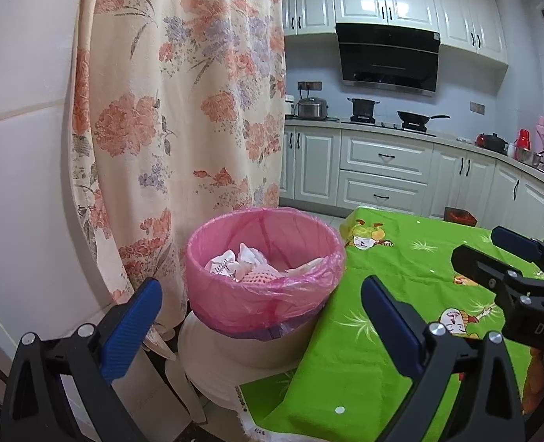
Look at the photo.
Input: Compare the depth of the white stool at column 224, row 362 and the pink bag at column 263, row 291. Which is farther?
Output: The more distant is the white stool.
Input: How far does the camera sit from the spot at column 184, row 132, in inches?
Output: Maybe 17.0 inches.
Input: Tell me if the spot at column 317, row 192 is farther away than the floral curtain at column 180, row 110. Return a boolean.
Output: True
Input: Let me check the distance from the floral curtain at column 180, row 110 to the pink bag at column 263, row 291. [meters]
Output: That's roughly 0.362 meters.
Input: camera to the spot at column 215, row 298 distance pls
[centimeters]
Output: I'd say 28.7 centimeters.
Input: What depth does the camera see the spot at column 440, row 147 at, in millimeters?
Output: That's 1425 millimeters.
